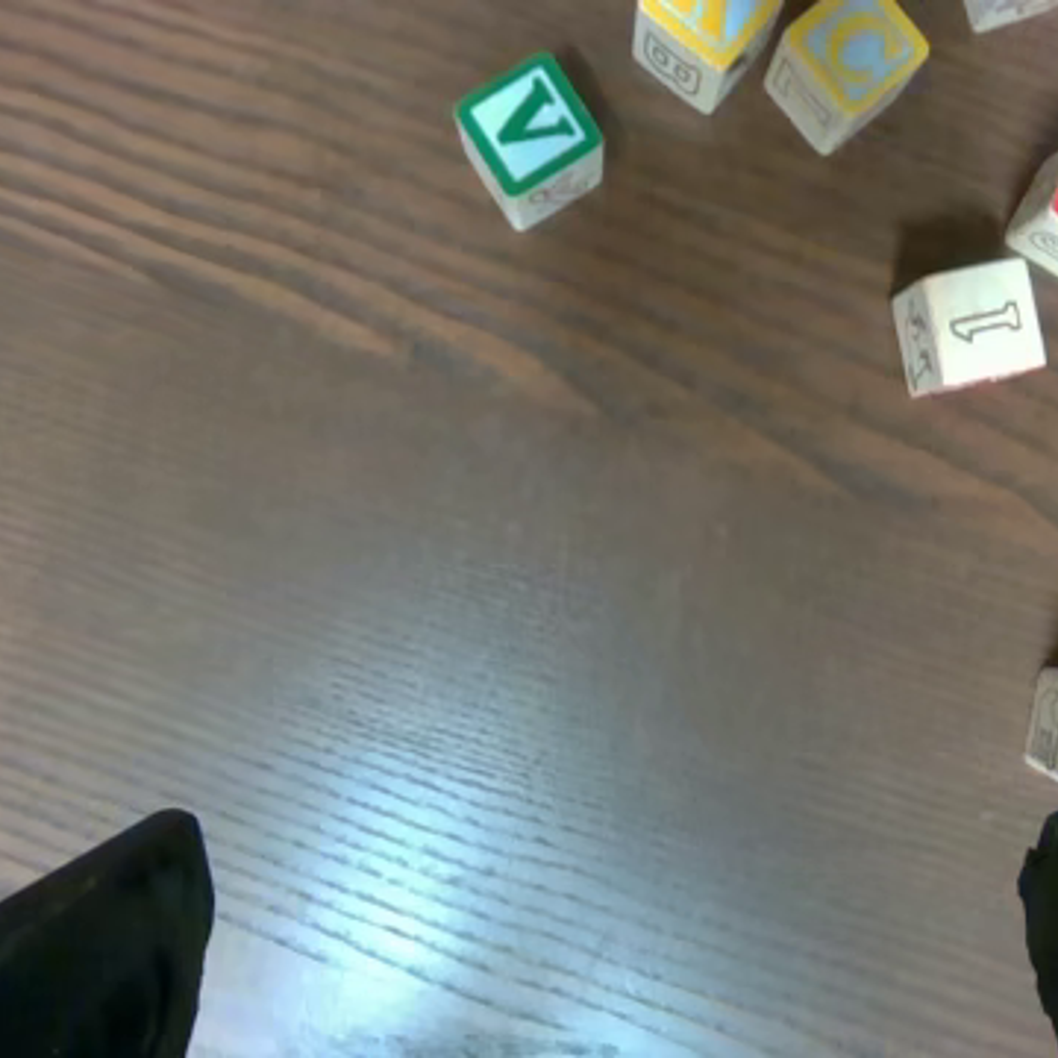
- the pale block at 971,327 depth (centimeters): 25.5
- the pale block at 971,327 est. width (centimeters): 3.7
